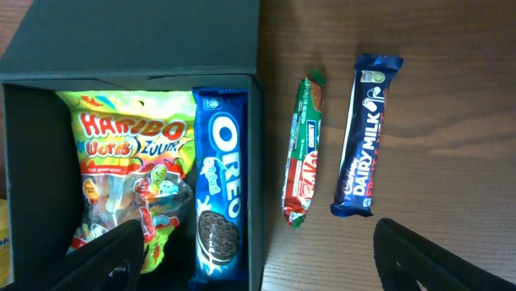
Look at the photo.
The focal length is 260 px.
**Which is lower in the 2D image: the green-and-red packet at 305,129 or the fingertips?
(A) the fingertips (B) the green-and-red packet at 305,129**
(A) the fingertips

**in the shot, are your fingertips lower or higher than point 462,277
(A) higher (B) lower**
(A) higher

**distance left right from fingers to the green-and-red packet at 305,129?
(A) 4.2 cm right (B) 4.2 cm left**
(A) 4.2 cm right

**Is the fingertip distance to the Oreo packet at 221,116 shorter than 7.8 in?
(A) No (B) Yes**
(B) Yes

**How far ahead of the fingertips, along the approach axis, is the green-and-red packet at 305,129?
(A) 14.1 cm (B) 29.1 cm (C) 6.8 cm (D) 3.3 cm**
(A) 14.1 cm

